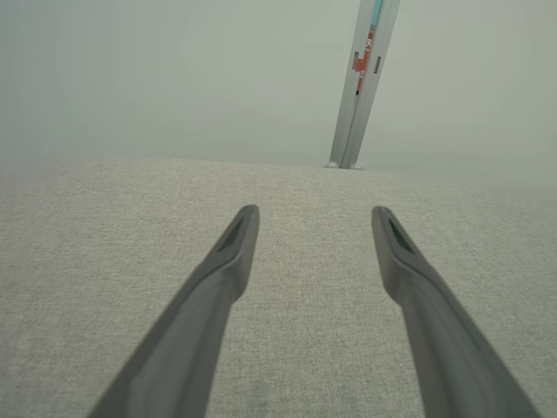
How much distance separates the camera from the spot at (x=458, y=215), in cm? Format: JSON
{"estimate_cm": 32}
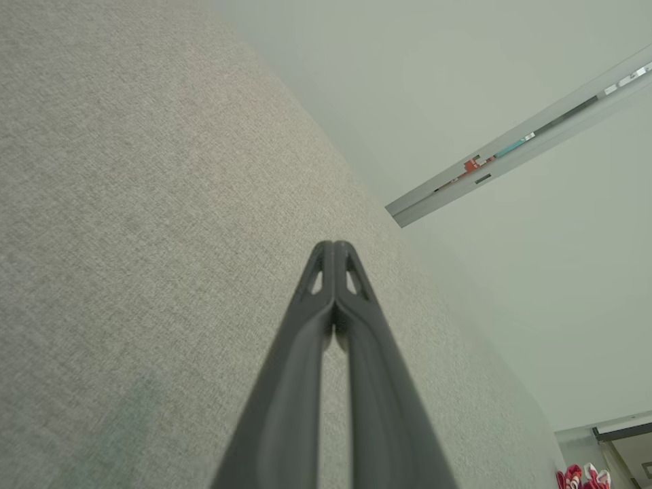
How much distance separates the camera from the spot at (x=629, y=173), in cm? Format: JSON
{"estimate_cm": 67}
